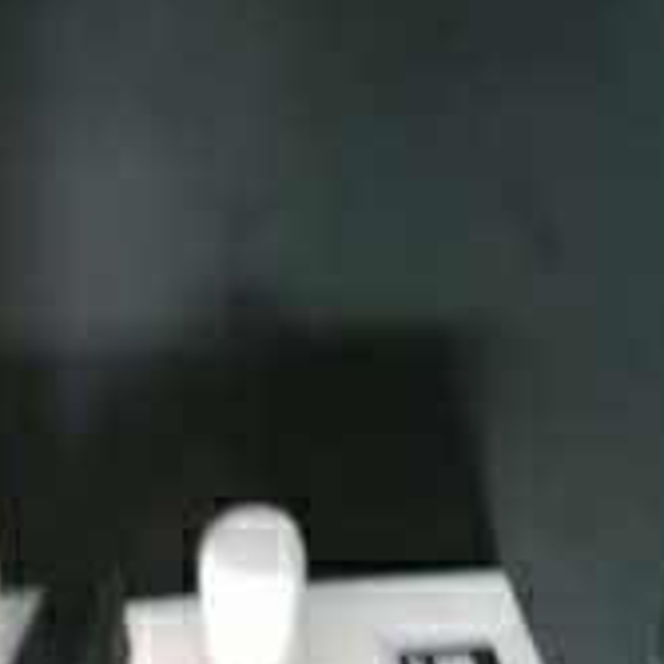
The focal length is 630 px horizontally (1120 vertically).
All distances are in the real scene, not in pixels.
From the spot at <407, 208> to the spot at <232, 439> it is 0.047m.
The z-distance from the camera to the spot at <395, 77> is 0.127m.
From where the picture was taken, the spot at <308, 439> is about 0.138m away.
